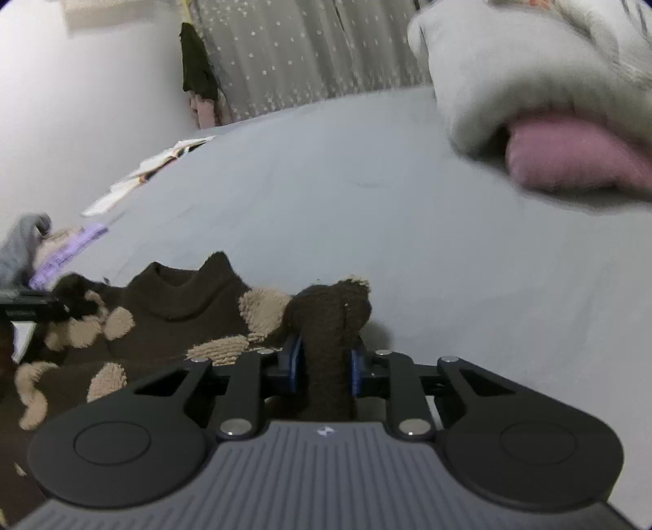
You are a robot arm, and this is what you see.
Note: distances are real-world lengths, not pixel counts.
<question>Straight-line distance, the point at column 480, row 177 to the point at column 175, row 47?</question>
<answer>268.0 cm</answer>
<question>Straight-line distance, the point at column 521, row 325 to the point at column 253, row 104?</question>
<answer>256.1 cm</answer>
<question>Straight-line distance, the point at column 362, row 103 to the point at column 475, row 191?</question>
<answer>77.6 cm</answer>
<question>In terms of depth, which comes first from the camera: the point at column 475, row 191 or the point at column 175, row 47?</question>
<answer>the point at column 475, row 191</answer>
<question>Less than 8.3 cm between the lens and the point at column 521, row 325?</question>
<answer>no</answer>
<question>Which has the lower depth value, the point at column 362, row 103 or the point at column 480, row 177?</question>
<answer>the point at column 480, row 177</answer>
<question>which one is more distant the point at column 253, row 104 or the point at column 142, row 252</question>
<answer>the point at column 253, row 104</answer>
